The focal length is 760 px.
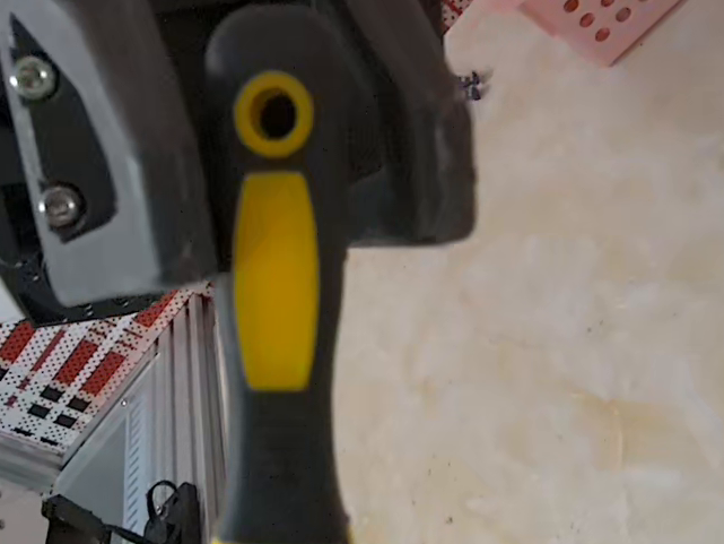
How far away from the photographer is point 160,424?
0.72 metres

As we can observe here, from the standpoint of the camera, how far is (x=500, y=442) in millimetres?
425

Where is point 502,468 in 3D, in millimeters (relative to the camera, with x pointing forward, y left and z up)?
(419, -70, -94)

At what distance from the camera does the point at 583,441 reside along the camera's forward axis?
38.9cm

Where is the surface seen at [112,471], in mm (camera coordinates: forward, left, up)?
(760, 258, -186)

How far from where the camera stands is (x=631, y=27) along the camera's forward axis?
0.45 metres

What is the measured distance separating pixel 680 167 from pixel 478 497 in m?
0.19

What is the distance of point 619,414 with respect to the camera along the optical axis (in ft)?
1.25

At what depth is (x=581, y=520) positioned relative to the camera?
37.5 centimetres

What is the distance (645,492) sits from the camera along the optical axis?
1.173 feet

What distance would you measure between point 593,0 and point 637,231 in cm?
12.3

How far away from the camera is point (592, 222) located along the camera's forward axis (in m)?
0.44

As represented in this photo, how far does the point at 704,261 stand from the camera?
37.9 centimetres

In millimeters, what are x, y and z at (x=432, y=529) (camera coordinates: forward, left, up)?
(436, -35, -130)
